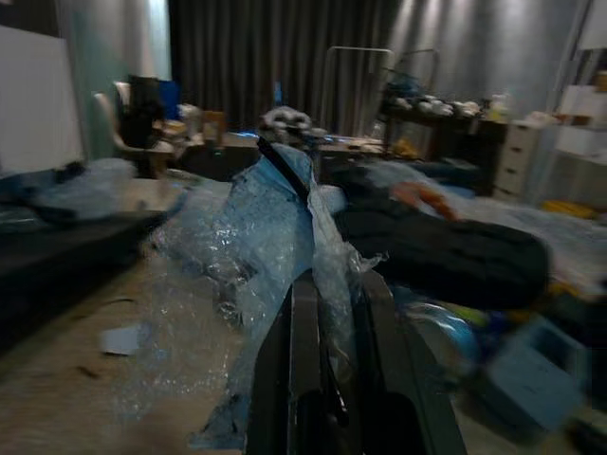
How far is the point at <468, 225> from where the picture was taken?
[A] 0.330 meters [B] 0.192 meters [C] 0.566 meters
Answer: A
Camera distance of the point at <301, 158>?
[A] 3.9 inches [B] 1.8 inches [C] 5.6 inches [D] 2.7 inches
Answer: C
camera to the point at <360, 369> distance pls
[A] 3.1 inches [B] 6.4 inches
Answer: A
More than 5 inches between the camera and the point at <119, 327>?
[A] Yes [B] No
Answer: A
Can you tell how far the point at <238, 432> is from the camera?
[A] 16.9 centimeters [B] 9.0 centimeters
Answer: B
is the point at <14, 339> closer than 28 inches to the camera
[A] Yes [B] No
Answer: A
